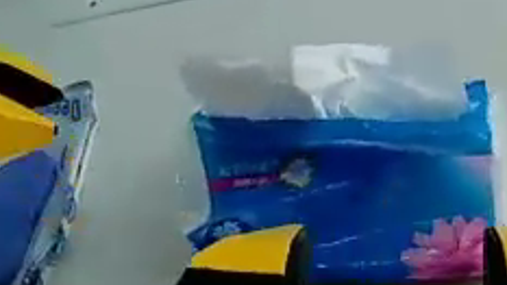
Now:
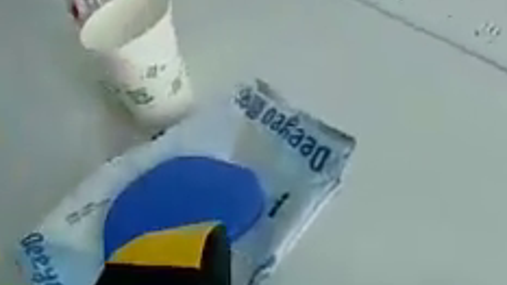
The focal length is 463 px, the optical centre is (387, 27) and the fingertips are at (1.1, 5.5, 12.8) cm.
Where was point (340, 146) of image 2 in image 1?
[82, 92]
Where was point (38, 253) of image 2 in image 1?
out of view
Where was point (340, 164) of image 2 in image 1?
[88, 104]
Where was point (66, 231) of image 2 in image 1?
out of view
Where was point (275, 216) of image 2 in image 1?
[63, 168]
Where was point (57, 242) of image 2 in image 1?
out of view
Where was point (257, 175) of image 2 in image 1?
[43, 151]
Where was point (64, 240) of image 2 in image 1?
out of view
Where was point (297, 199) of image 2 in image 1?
[72, 146]
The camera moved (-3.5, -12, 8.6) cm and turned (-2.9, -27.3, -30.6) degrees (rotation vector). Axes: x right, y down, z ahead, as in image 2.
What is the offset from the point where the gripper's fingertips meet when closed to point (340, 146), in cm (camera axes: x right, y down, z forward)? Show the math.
Same point in image 1: (82, 92)
Lens distortion: too large to triangulate
Depth by eye ~ 27.0 cm
Right of the camera ~ -2.8 cm
Down from the camera ~ 7.1 cm
Offset = (right, down, depth) - fingertips = (-2.8, 7.1, 27.0) - (1.1, 5.5, 12.8) = (-3.9, 1.6, 14.2) cm
Between the fingers? no
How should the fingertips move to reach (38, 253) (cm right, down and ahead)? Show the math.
Same point in image 1: out of view, so can't triangulate
Depth by eye ~ 19.3 cm
Right of the camera ~ -21.0 cm
Down from the camera ~ 13.6 cm
Offset = (right, down, depth) - fingertips = (-21.0, 13.6, 19.3) - (1.1, 5.5, 12.8) = (-22.1, 8.1, 6.5) cm
Between the fingers? no
